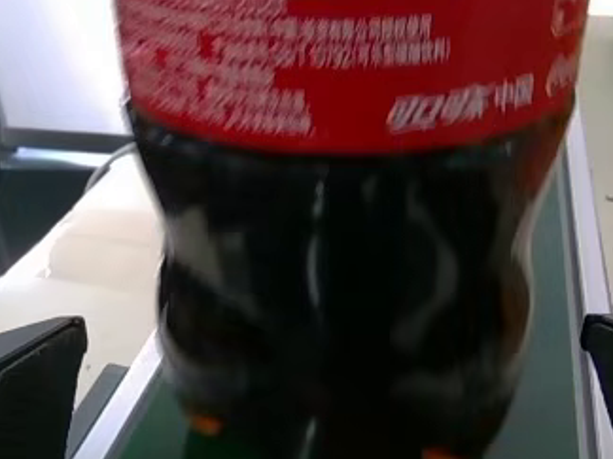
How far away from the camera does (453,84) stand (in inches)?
3.22

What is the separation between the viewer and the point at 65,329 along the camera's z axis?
94 mm

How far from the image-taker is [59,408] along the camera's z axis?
0.291 ft

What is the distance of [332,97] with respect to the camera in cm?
8.1

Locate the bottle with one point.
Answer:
(352,187)

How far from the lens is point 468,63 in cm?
8.1

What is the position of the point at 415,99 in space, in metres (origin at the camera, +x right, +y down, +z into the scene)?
(0.011, -0.014, 0.081)

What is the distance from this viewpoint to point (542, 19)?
0.275 ft

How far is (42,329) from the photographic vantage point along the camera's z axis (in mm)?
90

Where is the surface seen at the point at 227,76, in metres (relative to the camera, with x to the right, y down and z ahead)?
(-0.009, -0.017, 0.083)

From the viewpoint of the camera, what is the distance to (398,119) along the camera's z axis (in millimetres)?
83
